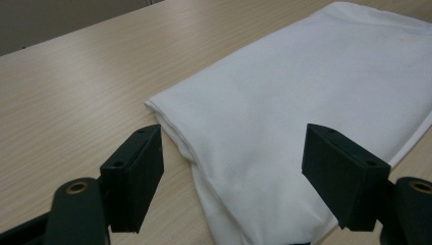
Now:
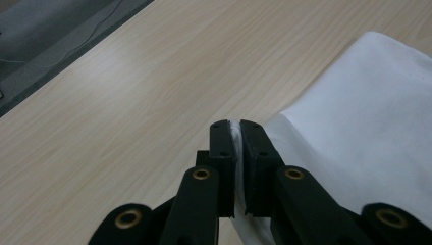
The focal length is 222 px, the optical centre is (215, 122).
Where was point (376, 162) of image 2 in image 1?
[285, 107]
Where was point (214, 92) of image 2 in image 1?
[153, 61]
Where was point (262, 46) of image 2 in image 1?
[207, 36]
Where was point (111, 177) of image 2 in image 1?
[23, 115]
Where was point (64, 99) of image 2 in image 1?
[18, 63]
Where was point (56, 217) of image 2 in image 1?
out of view
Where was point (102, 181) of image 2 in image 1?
[11, 118]
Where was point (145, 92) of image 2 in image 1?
[92, 60]
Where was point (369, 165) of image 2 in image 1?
[277, 109]
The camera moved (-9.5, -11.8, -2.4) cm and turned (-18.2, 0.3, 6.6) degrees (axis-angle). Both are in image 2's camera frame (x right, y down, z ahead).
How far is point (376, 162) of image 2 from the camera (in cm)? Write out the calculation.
Same point in image 1: (285, 107)
Lens distortion: small
Corrected for the turn = (285, 107) rotated by (18.2, -0.3, -6.6) degrees = (283, 23)
Shift in y = 23 - 162 = -139 px
Pixels from centre = 23 - 122 = -99 px
Depth = (focal length * move down - pixels from centre * move ahead) / shift = (222 * (-11.8) - (-99) * (-2.4)) / (-139) = (-2619.6 - 237.6) / (-139) = -2857.2 / (-139) = 20.6 cm
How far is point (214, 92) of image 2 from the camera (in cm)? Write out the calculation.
Same point in image 1: (153, 61)
Lens distortion: small
Corrected for the turn = (153, 61) rotated by (18.2, -0.3, -6.6) degrees = (130, -16)
Shift in y = -16 - 92 = -108 px
Pixels from centre = -16 - 122 = -138 px
Depth = (focal length * move down - pixels from centre * move ahead) / shift = (222 * (-11.8) - (-138) * (-2.4)) / (-108) = (-2619.6 - 331.2) / (-108) = -2950.8 / (-108) = 27.3 cm
